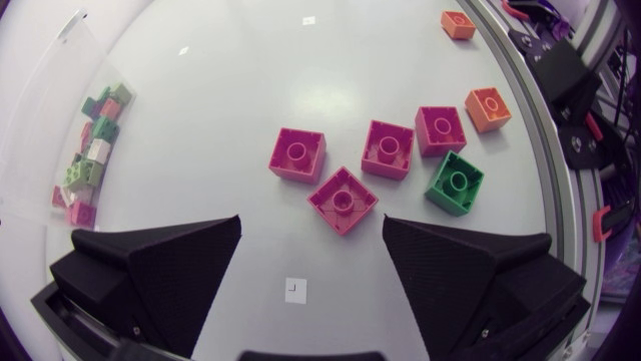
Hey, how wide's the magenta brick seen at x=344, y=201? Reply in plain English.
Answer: I'd say 3.3 cm.
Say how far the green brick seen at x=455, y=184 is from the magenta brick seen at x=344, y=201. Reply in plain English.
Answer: Best guess: 8.1 cm.
